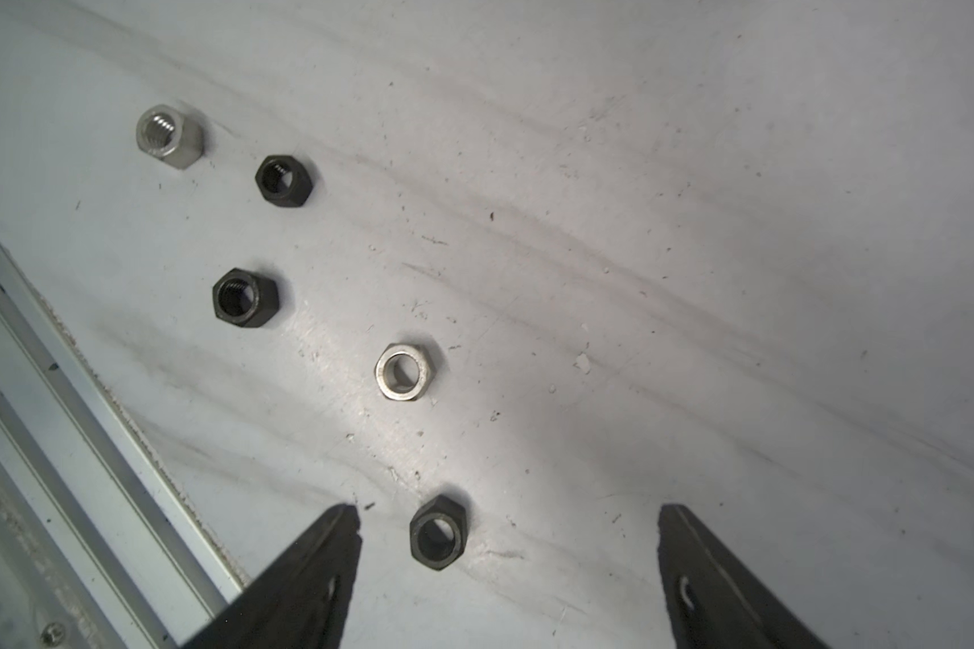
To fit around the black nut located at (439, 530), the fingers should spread 2.5 cm.
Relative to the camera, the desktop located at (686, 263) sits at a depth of 18.0 cm.
